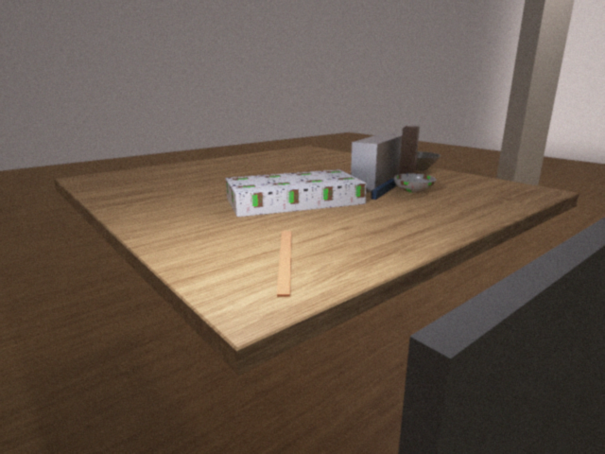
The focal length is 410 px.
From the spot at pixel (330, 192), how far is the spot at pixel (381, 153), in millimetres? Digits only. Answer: 176
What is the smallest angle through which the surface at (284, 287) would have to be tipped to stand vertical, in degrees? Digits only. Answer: 90
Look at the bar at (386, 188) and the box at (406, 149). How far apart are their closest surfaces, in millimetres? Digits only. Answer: 35
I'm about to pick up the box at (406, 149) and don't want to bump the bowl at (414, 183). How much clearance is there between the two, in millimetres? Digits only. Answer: 13
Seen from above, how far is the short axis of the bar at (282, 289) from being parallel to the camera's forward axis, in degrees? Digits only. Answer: 89
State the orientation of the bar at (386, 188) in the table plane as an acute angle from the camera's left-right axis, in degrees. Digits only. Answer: 59
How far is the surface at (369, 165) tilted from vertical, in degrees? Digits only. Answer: 0
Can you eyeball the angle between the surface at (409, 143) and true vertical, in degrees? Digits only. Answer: 0
